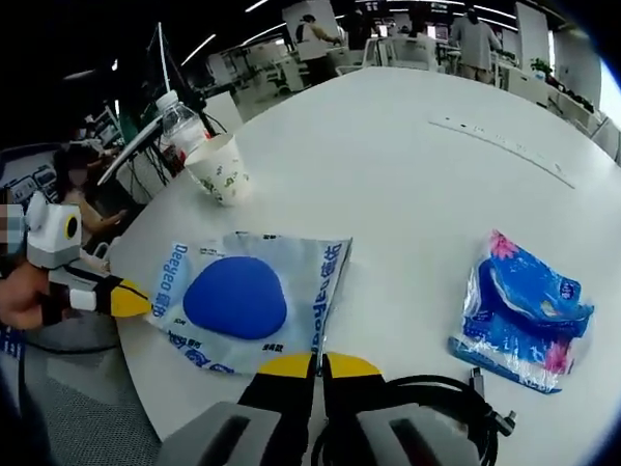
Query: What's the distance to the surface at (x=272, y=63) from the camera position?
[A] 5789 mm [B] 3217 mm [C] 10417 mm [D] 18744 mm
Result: B
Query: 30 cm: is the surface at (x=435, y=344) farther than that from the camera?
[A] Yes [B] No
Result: B
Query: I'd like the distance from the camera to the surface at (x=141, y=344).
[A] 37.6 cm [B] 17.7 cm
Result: B
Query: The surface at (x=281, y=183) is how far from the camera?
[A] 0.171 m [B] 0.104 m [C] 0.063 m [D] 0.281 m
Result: D
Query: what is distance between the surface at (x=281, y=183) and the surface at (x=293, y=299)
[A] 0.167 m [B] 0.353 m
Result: A
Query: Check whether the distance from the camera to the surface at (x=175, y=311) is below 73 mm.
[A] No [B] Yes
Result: A
